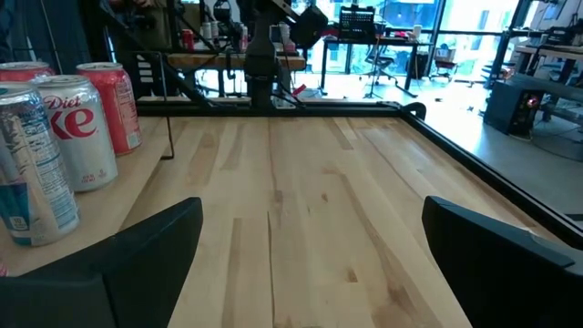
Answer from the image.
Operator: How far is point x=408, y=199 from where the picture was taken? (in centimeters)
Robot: 43.9
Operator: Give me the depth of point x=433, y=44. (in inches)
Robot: 145.1
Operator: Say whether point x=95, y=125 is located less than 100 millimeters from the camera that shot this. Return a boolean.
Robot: false
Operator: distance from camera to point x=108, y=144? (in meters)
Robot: 0.344
